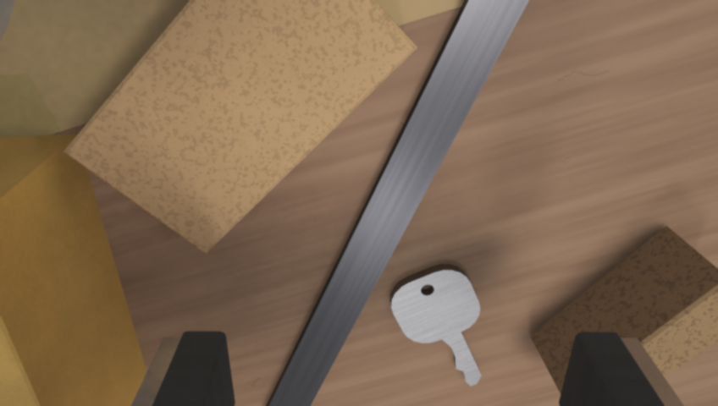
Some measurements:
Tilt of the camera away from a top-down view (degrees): 28°
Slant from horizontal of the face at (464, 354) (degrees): 0°
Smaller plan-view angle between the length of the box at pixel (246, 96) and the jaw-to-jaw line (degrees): 45°
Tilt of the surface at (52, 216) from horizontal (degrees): 90°
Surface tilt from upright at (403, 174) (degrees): 90°
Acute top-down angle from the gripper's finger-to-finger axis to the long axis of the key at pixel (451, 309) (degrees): 65°
